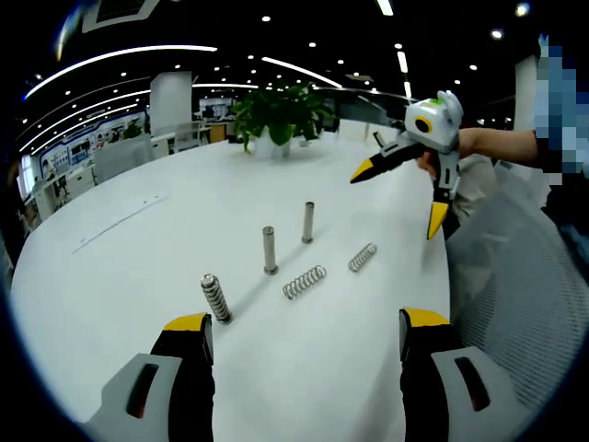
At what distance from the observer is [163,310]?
157 mm

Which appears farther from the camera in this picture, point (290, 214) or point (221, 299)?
point (290, 214)

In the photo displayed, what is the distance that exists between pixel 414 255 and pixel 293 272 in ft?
0.60

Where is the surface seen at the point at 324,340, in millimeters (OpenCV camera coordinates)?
(20, 105, 155)

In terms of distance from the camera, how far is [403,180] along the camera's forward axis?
0.58m

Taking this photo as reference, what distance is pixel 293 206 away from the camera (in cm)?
36.8

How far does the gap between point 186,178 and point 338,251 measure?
19.47 inches

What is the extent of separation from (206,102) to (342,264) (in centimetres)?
633.8

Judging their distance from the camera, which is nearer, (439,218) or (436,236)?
(439,218)

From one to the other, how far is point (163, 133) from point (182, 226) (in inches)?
165.54

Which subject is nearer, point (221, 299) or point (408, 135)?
point (221, 299)

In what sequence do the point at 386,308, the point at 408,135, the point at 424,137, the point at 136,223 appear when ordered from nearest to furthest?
the point at 386,308
the point at 424,137
the point at 408,135
the point at 136,223

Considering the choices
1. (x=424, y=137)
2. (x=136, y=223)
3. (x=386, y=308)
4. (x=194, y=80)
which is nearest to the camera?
(x=386, y=308)

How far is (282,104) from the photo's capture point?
0.52 meters

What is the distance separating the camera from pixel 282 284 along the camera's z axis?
212 mm

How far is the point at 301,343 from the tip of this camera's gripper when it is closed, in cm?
6.0

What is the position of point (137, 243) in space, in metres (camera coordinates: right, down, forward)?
(-0.277, 0.033, 0.241)

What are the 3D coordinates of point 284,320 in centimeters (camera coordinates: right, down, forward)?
(-1.7, 9.3, 17.1)

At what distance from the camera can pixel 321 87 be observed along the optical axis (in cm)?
500.2

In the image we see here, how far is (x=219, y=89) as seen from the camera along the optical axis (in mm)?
4530

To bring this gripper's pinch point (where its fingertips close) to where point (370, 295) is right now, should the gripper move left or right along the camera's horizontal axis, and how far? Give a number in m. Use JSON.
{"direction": "right", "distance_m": 0.072}

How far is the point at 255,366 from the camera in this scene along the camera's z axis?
0.419 feet

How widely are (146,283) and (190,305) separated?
81 millimetres

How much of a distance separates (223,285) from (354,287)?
0.490 ft

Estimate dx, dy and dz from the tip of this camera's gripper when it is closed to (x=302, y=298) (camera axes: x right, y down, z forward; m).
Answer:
(-0.004, 0.020, 0.080)

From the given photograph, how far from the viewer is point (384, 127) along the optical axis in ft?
3.97

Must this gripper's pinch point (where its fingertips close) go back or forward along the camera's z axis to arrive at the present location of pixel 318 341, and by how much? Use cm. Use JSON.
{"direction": "forward", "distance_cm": 3.9}
